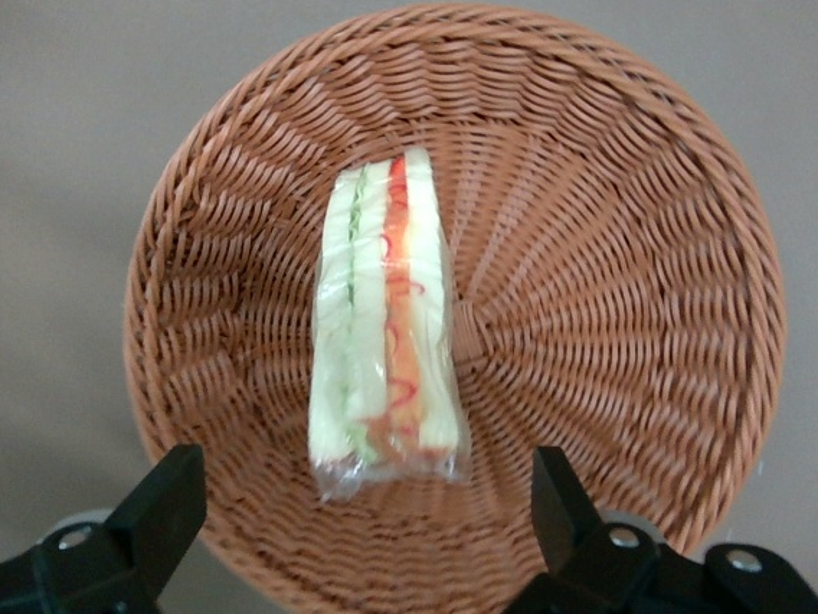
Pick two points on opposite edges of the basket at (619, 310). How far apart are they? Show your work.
Actual size ≈ 29.0 cm
Edge pixels: (126, 308), (782, 308)
Size in the image = 782 − 126 = 656 px
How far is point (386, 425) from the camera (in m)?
0.177
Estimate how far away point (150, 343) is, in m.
0.249
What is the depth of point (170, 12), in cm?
28.2
